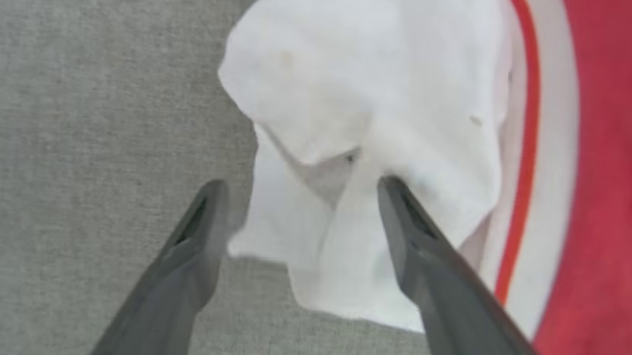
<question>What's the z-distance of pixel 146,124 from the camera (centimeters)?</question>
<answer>Depth: 13 centimeters.</answer>
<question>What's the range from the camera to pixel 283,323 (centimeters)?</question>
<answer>Approximately 14 centimeters.</answer>
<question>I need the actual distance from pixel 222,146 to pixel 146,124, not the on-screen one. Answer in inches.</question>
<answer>The distance is about 1 inch.</answer>
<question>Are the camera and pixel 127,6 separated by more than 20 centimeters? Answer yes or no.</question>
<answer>No.</answer>
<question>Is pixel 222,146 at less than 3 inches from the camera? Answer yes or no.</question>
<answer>No.</answer>
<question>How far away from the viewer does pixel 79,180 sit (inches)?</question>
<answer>Roughly 5 inches.</answer>
